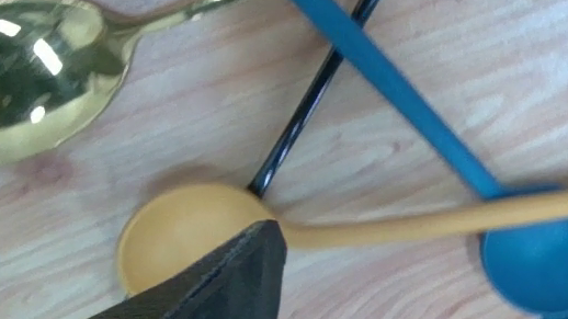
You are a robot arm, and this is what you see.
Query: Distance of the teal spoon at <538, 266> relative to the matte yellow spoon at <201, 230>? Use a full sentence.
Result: The real-world distance between the matte yellow spoon at <201, 230> and the teal spoon at <538, 266> is approximately 10.3 centimetres.
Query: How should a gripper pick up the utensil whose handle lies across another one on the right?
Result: Grip it gently by its handle and lift straight up so the utensil beneath isn't dragged along.
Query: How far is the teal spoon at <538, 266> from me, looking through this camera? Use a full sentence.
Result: From where the picture was taken, the teal spoon at <538, 266> is about 21.5 centimetres away.
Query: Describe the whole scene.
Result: Several utensils in different colours lie on a light wood-grain surface, some of them crossing each other. A shiny gold spoon is at the upper left, a matte yellow one stretches across the lower part, and a blue one is on the right. A thin black rod runs under the blue handle, and a dark gripper finger shows at the bottom.
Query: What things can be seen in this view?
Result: Gold, yellow and blue spoons, black rod, gripper finger
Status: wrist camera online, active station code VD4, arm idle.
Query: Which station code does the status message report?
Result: VD4
